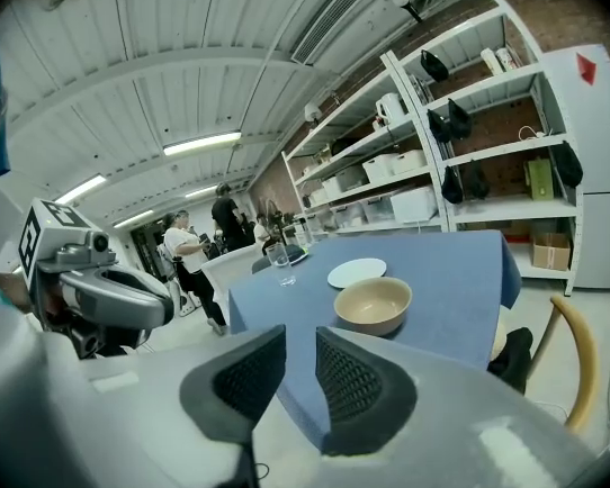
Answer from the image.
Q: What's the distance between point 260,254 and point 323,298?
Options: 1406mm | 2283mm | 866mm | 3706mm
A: 866mm
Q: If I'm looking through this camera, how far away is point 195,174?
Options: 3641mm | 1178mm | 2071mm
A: 3641mm
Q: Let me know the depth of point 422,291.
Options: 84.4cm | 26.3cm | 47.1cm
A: 26.3cm
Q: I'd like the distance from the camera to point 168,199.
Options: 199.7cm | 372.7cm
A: 372.7cm
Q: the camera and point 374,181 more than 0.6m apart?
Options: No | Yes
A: Yes
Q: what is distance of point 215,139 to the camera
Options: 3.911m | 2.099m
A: 2.099m
